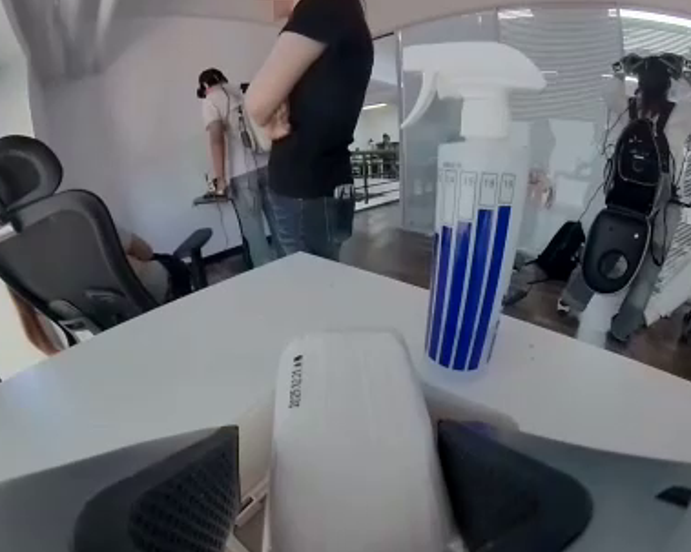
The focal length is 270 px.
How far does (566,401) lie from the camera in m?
0.182

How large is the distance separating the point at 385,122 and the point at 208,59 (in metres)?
2.135

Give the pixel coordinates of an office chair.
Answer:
[59, 255]

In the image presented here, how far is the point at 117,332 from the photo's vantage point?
343 millimetres

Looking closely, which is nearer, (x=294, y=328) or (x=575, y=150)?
(x=294, y=328)

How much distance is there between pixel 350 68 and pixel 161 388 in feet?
2.509

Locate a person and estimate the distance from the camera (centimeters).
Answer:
(314, 99), 63.6 centimeters

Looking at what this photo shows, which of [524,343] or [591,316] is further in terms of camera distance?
[591,316]

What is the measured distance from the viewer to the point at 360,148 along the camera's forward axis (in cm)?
367.2

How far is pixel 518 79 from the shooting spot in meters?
0.127

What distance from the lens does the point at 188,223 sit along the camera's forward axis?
2.499m

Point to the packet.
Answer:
(352,456)

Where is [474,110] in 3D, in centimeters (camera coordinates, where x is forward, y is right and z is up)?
(14.7, 7.9, 10.3)

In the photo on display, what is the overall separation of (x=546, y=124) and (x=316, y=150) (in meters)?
2.493

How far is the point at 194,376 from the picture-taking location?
10.17 inches

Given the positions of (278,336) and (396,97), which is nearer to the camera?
(278,336)

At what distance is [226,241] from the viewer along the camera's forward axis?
284.1 cm

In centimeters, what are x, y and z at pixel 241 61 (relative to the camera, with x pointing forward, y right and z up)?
(242.5, -109.8, 229.2)

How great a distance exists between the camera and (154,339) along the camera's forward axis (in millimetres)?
324

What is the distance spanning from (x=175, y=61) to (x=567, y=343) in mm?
3301
